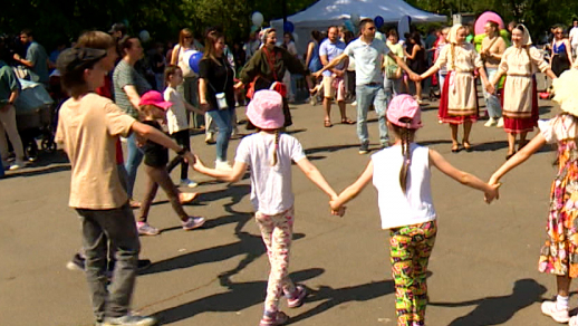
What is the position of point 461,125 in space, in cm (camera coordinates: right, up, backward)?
(293, 64, -1175)

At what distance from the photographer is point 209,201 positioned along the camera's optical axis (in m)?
8.96

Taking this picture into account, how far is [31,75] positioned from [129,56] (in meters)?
5.03

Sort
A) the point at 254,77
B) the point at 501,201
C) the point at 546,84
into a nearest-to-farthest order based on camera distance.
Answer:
the point at 501,201
the point at 254,77
the point at 546,84

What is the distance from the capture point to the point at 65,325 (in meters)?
5.54

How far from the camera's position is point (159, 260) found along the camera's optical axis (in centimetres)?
688

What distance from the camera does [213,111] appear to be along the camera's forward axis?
9841mm

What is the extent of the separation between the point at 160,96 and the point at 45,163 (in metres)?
5.68

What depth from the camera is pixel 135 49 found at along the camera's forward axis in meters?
7.96

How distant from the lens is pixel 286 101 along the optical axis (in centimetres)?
984

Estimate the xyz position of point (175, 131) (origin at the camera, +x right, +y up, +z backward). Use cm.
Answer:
(-127, 37, -857)

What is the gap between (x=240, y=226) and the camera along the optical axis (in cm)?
783

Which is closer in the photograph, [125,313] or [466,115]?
[125,313]

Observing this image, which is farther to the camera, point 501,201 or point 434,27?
point 434,27

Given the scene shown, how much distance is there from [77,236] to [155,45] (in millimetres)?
15261

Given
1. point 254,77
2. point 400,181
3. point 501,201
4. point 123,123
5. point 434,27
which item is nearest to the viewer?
point 400,181

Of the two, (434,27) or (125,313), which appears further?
(434,27)

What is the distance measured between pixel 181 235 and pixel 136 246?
2.48 meters

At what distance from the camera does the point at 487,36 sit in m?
13.7

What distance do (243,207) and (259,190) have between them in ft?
11.4

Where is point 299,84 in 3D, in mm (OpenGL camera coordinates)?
(398, 2461, -22481)

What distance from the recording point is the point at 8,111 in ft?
37.8

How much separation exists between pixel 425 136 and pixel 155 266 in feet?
25.1
